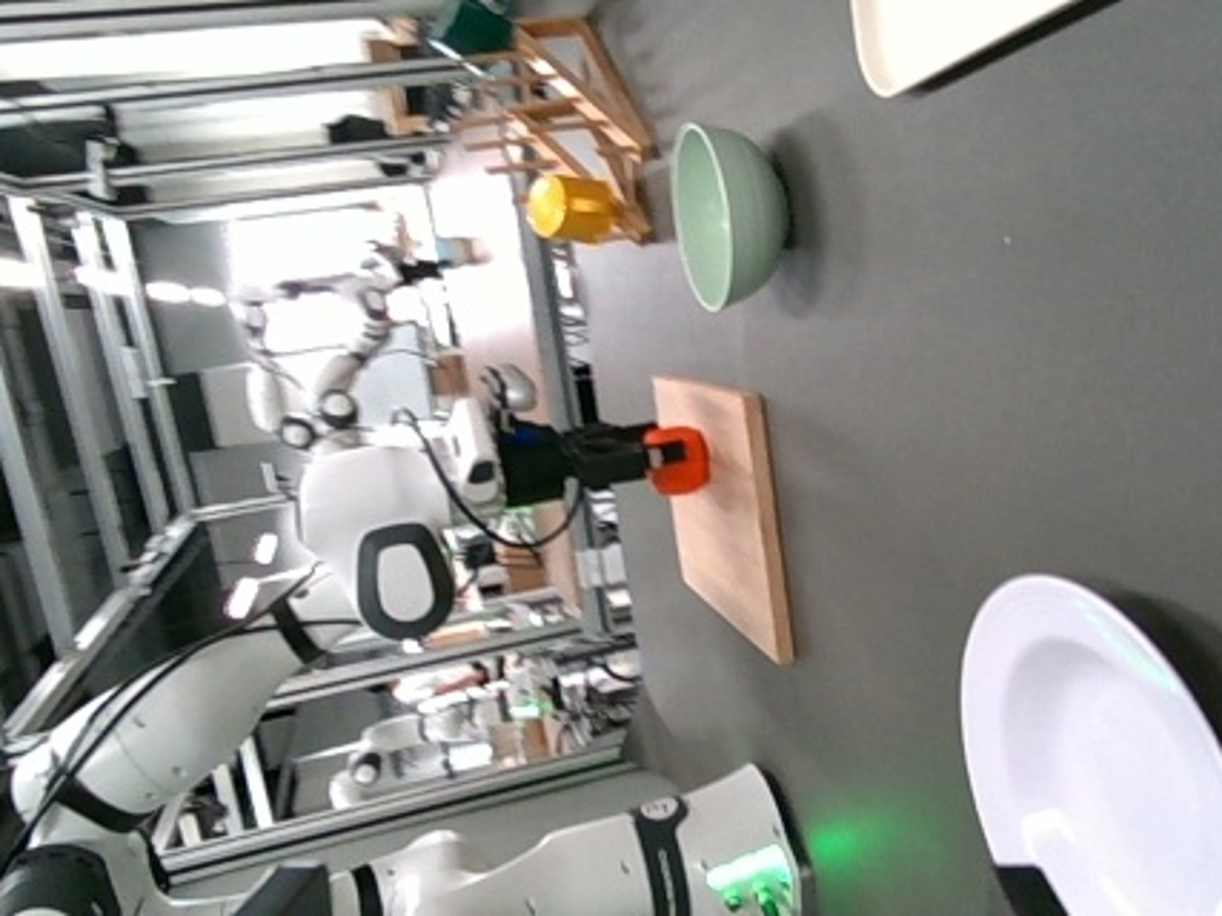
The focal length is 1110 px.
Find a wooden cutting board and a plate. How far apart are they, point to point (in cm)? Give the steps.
Wooden cutting board: at (731, 548), depth ≈ 106.2 cm
Plate: at (1106, 785), depth ≈ 51.9 cm
Gap in the image plane ≈ 19.1 cm
Depth gap = 106.2 - 51.9 = 54.3 cm
Total distance = √(gap in the image plane² + depth gap²) = √(19.1² + 54.3²) = 57.6 cm
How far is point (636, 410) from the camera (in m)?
1.418
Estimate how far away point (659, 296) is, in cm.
119.3
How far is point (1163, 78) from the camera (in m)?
0.407
